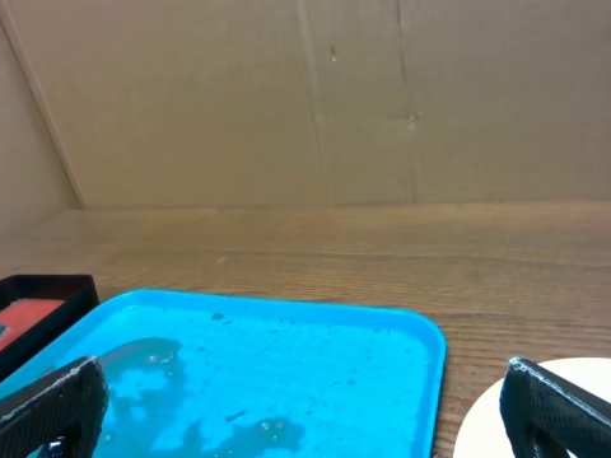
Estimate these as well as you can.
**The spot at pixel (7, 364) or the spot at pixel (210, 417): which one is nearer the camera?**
The spot at pixel (210, 417)

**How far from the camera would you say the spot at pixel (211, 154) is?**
76.6 centimetres

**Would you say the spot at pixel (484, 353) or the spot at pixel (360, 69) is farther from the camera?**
The spot at pixel (360, 69)

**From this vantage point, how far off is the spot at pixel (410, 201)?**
63.9 centimetres

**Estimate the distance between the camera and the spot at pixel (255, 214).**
73.2 centimetres

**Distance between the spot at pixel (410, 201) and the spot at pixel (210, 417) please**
43.6 centimetres

